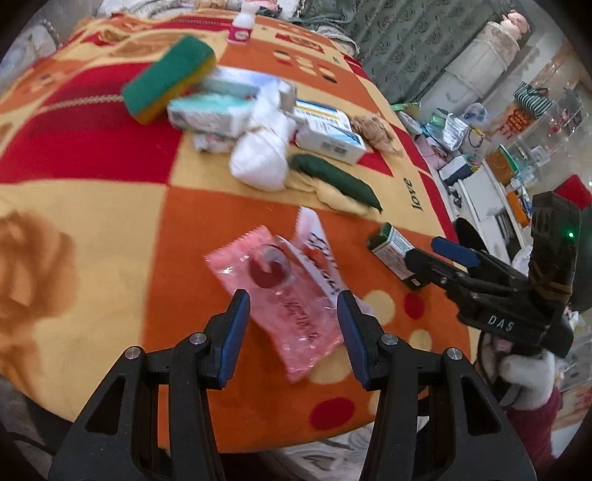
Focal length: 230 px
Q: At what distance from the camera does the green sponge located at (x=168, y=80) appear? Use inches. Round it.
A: 6in
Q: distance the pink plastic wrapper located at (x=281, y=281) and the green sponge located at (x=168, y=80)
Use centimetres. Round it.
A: 20cm
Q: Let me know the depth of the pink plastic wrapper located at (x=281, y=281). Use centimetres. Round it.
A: 14cm
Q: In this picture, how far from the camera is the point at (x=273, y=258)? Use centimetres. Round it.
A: 14cm
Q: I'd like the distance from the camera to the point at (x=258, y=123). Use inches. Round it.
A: 6in
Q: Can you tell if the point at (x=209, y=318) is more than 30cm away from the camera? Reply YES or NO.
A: NO
